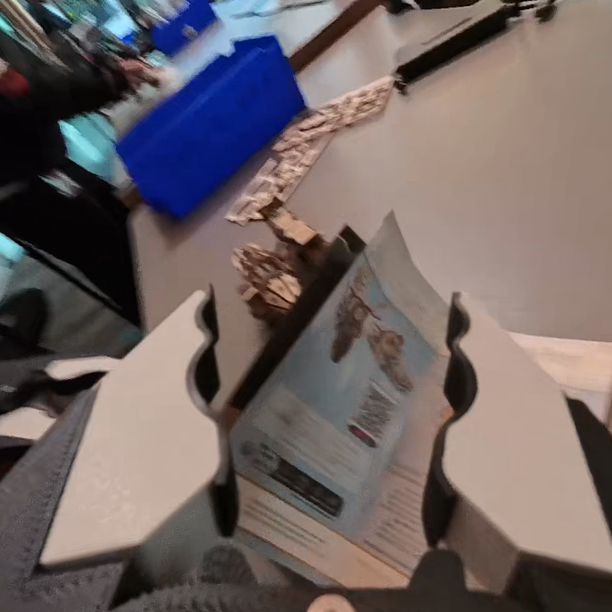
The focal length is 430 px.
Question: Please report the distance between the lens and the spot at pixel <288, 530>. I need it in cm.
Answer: 19.7 cm

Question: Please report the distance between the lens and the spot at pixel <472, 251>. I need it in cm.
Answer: 29.5 cm

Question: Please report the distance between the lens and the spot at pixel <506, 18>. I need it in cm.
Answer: 47.0 cm

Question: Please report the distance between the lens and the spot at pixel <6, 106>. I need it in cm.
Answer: 105.1 cm

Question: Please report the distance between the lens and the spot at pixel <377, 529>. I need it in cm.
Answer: 21.2 cm

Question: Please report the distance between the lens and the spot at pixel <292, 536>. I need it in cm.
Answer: 19.7 cm

